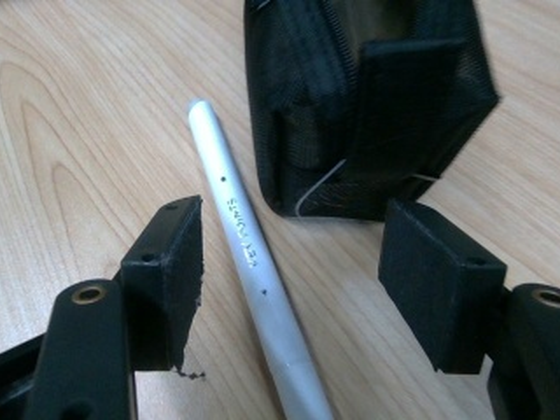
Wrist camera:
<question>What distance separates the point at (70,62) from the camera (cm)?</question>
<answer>19.9</answer>
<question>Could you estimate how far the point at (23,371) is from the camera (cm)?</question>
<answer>6.0</answer>
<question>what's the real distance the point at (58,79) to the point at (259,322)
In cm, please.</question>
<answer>16.8</answer>
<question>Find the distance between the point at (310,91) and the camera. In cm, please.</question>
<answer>10.0</answer>
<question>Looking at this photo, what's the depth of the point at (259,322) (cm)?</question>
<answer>12.0</answer>
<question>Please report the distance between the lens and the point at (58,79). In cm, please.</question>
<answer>19.2</answer>
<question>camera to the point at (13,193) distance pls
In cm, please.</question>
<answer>15.4</answer>
